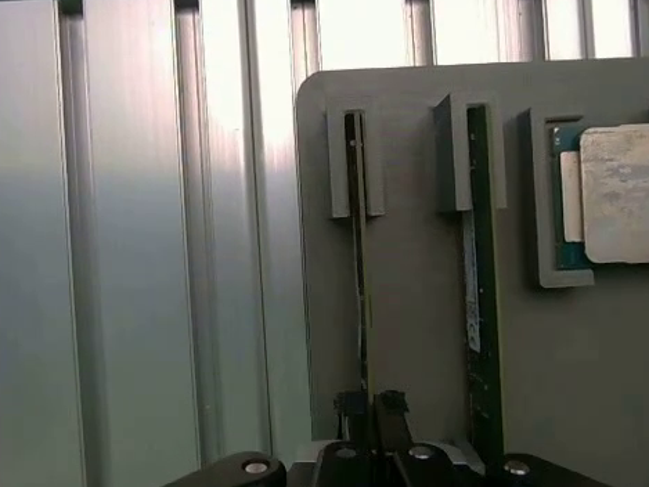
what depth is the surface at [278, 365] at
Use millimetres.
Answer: 188
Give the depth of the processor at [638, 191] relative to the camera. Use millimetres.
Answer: 166
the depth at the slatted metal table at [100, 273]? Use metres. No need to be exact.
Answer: 0.19
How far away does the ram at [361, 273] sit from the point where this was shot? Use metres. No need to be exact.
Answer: 0.17
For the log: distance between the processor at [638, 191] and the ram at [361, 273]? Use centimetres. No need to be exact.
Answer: 9
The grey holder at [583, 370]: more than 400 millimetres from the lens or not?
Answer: no
